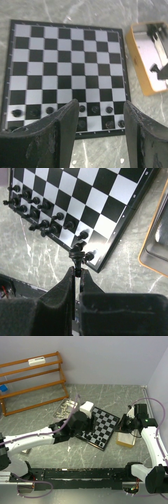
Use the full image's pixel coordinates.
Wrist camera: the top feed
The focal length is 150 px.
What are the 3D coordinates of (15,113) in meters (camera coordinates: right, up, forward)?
(-0.134, -0.060, 0.322)

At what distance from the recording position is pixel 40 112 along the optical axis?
0.330 metres

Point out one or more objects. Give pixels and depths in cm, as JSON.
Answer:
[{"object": "board", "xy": [64, 63], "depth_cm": 36.7}]

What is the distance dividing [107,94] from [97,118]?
5.9 centimetres

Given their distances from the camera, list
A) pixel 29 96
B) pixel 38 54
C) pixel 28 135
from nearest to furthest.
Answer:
pixel 28 135 → pixel 29 96 → pixel 38 54

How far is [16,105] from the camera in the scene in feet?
1.086

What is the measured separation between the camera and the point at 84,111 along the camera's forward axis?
1.106 ft

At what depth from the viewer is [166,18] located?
1.531 ft

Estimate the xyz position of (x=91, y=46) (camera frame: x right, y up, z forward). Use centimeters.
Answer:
(2.0, 9.6, 38.8)

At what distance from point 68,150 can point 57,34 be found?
1.083 feet

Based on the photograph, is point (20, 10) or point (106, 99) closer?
point (106, 99)

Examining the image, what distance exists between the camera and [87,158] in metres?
0.327

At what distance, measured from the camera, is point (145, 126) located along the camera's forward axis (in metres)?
0.079

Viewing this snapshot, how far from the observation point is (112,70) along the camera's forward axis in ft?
1.228

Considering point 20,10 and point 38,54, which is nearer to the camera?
point 38,54

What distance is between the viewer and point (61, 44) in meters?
0.380

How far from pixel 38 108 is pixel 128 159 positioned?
0.228m

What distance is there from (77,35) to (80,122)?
0.217m
